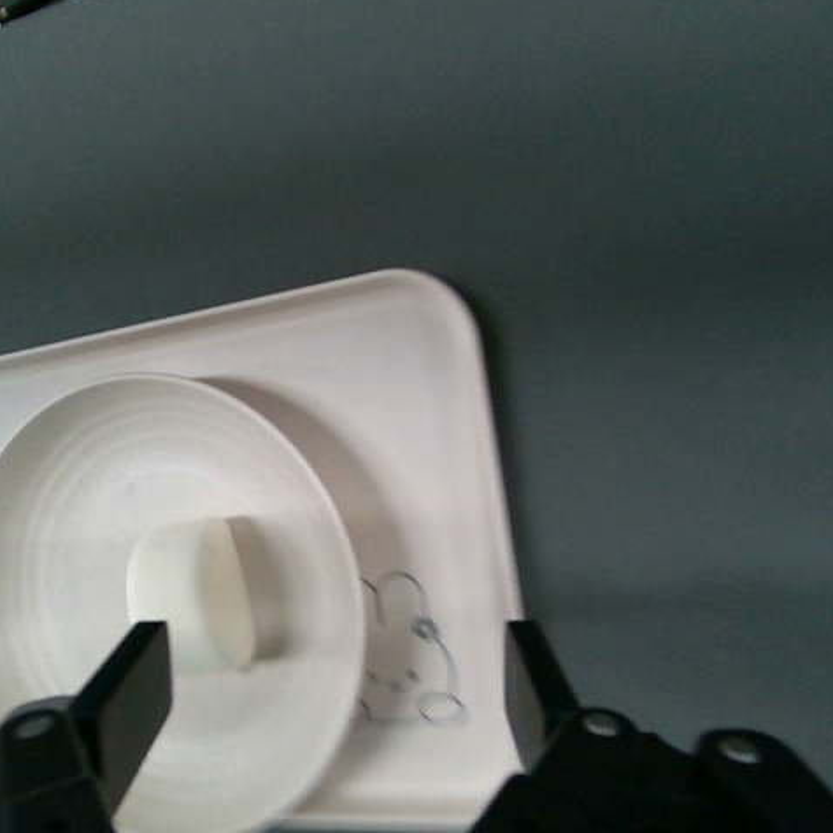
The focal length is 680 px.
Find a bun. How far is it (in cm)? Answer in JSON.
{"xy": [202, 597], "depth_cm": 26.5}
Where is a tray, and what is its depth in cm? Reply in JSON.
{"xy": [414, 395], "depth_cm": 28.0}
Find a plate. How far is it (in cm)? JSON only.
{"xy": [65, 500], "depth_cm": 32.3}
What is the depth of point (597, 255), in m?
0.263
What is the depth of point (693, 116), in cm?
25.2
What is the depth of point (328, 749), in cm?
28.8
